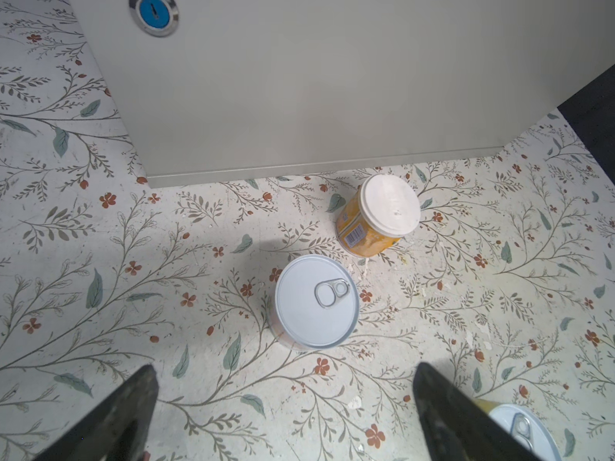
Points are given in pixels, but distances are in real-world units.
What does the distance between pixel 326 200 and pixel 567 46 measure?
0.275m

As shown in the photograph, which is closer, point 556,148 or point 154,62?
point 154,62

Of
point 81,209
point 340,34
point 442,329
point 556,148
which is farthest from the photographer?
point 556,148

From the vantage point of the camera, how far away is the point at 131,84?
0.176 m

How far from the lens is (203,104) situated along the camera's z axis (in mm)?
208

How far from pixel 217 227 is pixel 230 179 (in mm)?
60

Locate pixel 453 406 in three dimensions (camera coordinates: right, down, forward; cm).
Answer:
(4.1, 4.6, 7.7)

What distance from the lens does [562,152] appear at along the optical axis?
0.528 meters

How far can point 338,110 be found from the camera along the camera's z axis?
0.864ft

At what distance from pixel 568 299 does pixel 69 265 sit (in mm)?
604

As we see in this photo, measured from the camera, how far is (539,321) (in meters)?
0.358

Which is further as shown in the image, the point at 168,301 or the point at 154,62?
the point at 168,301

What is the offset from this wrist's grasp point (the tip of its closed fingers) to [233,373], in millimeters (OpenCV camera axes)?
(-60, 73, 141)

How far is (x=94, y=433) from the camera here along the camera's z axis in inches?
2.36

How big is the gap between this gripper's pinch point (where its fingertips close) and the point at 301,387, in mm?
178

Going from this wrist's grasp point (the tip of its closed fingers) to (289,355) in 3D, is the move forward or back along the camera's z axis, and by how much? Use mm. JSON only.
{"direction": "forward", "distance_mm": 162}

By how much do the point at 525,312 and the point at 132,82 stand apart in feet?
1.585

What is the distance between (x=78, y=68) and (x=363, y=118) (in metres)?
0.366

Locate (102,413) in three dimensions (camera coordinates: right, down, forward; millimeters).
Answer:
(-56, 46, 65)

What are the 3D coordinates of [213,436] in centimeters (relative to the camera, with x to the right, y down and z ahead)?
(-8.1, 16.4, 21.3)

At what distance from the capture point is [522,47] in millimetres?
264

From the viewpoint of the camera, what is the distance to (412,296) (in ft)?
1.053

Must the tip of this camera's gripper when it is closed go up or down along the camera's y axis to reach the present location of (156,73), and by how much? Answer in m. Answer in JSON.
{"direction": "up", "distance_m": 0.155}

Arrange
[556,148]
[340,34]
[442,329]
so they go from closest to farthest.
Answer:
[340,34] < [442,329] < [556,148]

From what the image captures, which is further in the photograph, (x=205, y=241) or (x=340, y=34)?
(x=205, y=241)

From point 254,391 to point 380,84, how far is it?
0.291 m

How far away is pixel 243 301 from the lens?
10.28 inches
